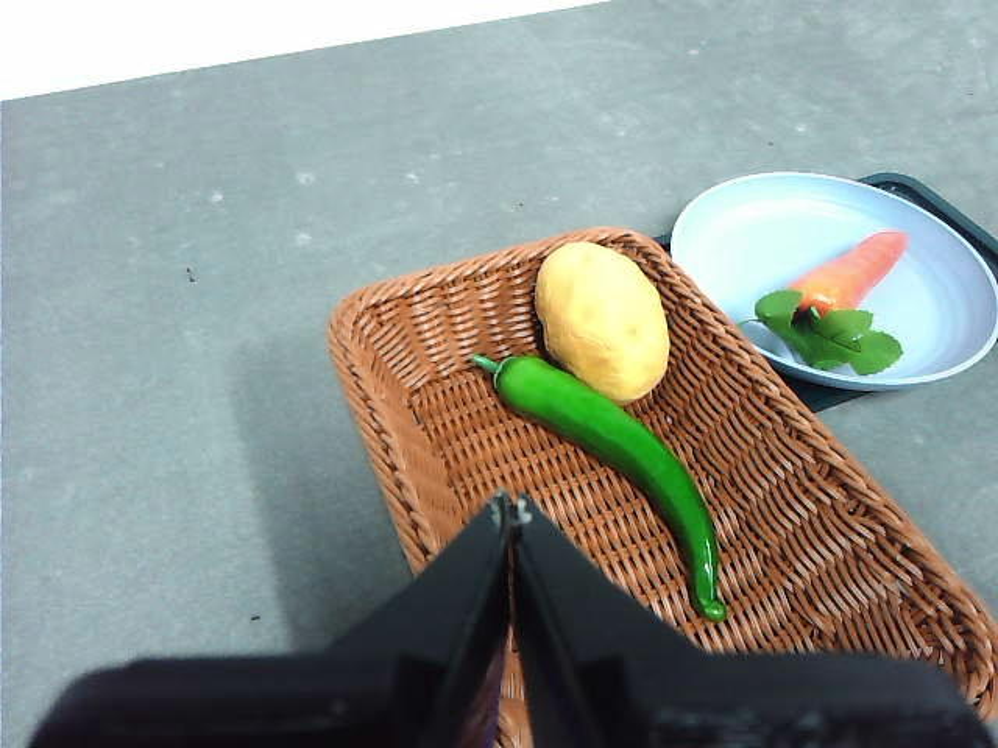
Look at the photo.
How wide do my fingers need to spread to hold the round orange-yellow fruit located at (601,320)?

3.3 inches.

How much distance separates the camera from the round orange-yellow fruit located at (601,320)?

14.2 inches.

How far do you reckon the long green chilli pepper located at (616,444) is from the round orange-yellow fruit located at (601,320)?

2.5 inches.

